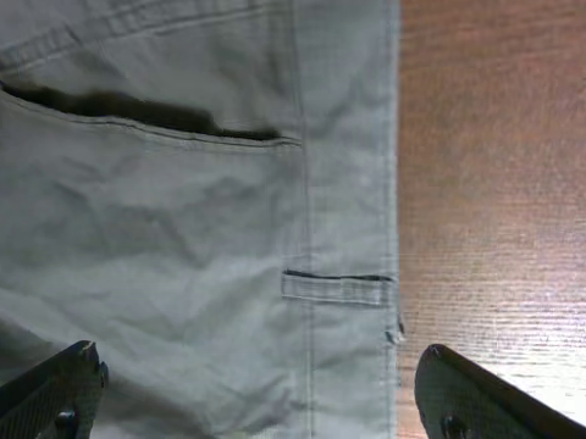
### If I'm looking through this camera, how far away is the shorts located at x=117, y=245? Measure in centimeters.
approx. 23.7 centimeters

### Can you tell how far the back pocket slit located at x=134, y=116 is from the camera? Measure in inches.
approx. 8.7 inches

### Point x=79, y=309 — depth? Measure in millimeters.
approx. 251 millimeters

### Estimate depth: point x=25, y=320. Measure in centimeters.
approx. 26.4 centimeters

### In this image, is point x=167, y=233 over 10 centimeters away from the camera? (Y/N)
Y

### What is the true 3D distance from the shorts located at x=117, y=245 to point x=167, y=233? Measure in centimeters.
approx. 3.7 centimeters

